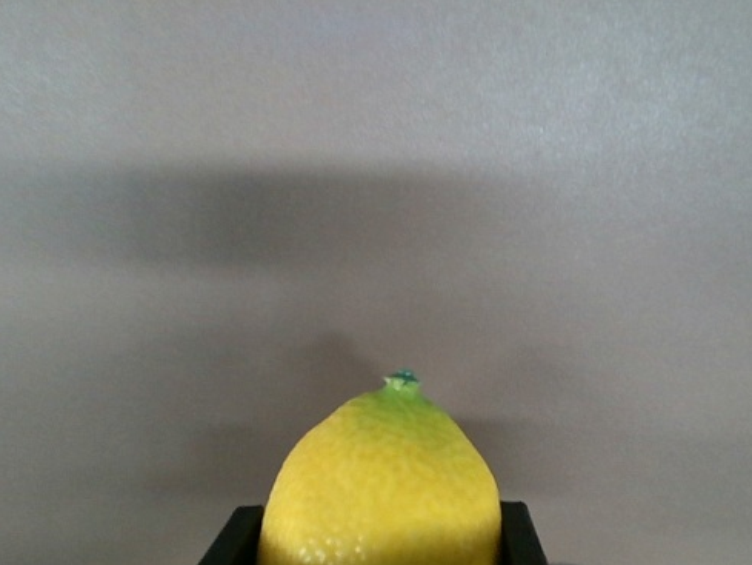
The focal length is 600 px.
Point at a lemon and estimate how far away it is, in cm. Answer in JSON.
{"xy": [377, 558], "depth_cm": 12.8}
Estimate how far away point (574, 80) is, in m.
0.173
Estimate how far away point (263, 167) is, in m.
0.183
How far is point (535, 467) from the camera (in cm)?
20.5
